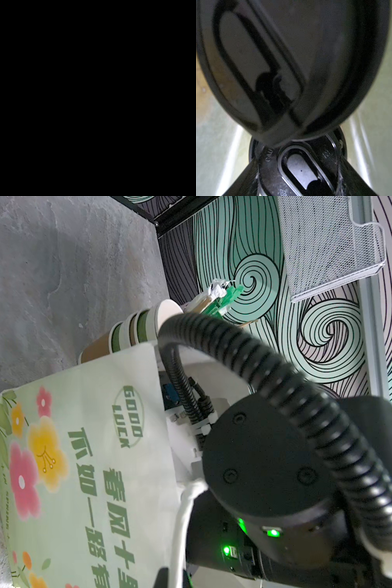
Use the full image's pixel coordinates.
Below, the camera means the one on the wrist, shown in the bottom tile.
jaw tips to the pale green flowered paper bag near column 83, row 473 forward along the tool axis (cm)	6.3
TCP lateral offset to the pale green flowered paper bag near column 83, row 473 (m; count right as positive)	-0.047
